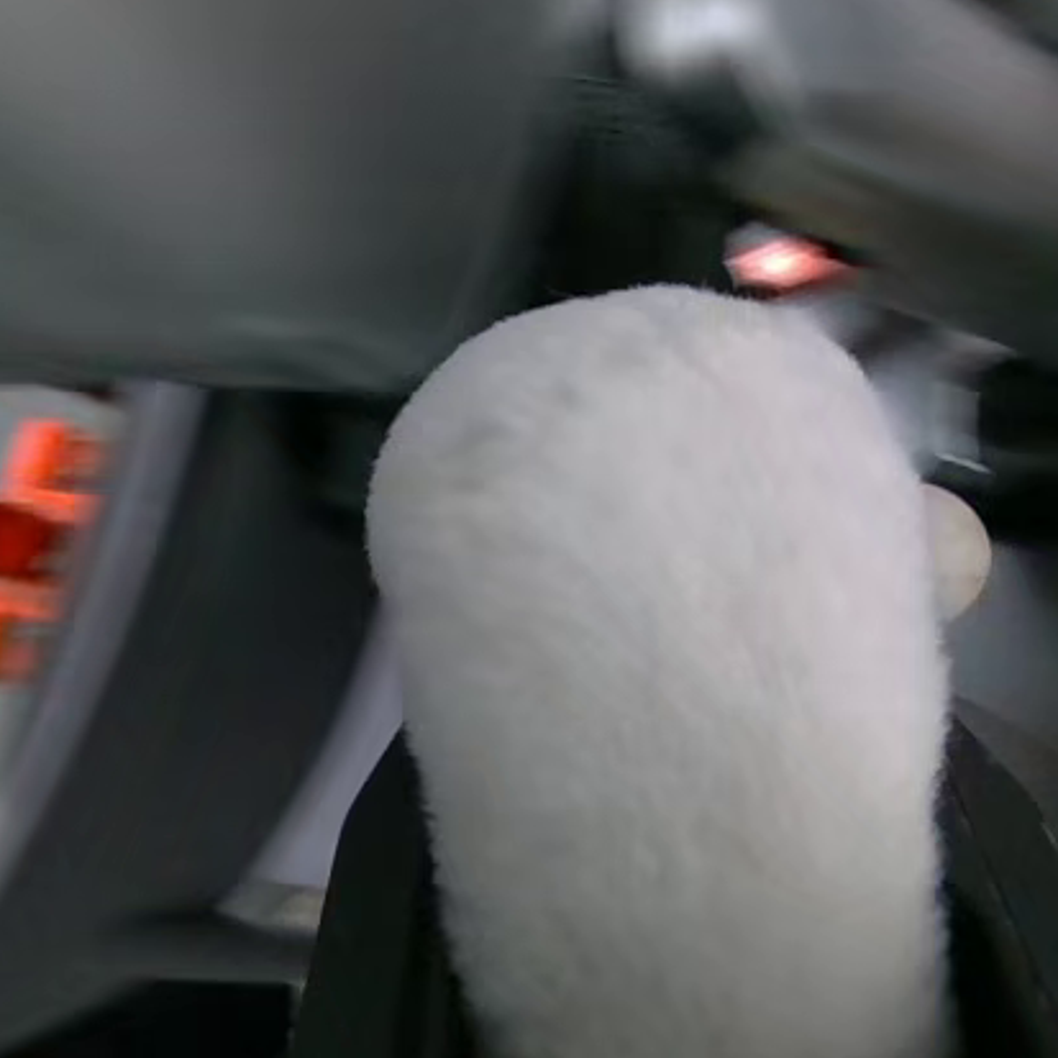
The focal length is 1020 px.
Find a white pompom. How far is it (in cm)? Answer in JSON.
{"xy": [659, 618], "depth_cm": 5.8}
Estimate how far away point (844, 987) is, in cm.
6.0
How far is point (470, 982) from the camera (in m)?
0.064
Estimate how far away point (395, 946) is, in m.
0.063
